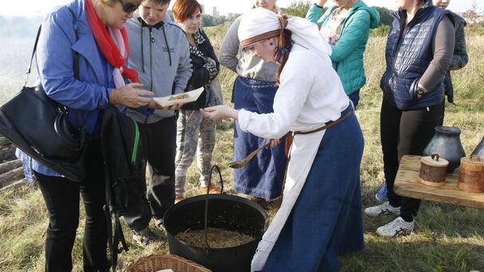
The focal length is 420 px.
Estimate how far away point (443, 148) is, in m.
2.354
